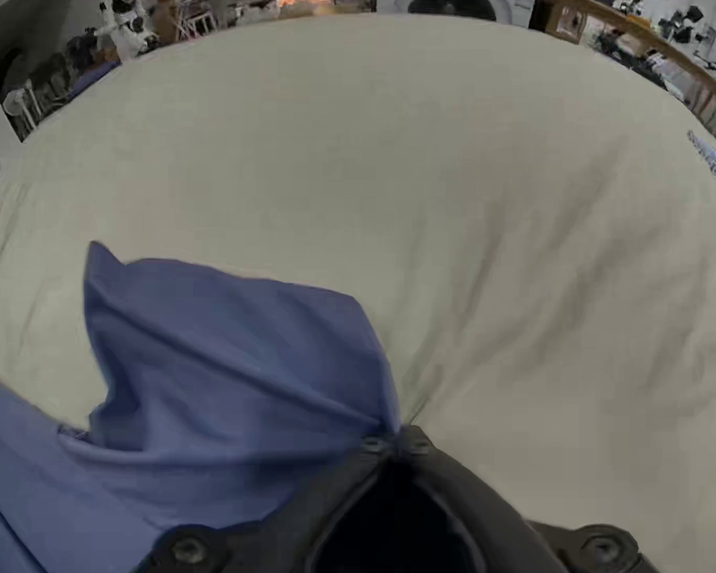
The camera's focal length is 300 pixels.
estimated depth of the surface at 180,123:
9 in.
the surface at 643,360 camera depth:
4 in.
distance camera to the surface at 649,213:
6 in.
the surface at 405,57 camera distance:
11 in.
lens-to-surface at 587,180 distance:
6 in.
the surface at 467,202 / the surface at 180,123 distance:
11 in.
